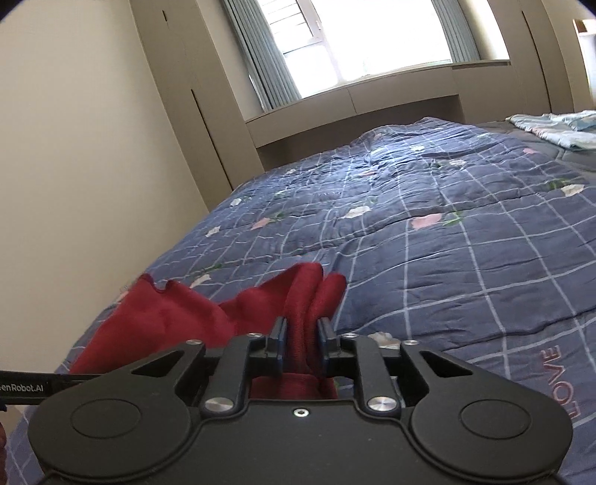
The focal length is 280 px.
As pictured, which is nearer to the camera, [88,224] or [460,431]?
[460,431]

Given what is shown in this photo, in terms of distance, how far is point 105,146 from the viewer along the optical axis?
118.1 cm

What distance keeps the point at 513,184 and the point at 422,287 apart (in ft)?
0.899

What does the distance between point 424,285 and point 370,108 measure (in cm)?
156.9

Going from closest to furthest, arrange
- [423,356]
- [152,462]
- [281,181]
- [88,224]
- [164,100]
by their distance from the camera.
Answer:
[152,462] → [423,356] → [281,181] → [88,224] → [164,100]

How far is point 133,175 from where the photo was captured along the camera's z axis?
1368 millimetres

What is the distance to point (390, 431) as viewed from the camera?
0.154ft

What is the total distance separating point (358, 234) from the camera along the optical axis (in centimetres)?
38.4

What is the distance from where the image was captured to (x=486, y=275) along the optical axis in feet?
0.661

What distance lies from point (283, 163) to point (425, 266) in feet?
6.156

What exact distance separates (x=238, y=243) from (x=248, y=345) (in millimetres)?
450

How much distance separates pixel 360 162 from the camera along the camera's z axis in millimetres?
824

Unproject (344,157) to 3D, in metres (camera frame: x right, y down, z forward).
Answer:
(0.159, -0.363, 0.967)

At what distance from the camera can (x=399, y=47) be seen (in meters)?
1.631

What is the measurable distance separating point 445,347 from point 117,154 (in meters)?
1.720

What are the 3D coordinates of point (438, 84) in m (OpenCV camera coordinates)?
(0.820, -1.027, 1.282)

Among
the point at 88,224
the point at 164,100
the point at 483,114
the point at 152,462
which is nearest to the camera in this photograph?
the point at 152,462

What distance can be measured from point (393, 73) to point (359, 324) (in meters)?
1.657

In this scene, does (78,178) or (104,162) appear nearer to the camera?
(78,178)

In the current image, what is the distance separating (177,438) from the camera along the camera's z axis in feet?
0.137

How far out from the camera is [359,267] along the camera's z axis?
310mm

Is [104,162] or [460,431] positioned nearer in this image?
[460,431]

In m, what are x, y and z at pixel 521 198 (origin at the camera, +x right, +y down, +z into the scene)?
(0.297, -0.079, 0.283)
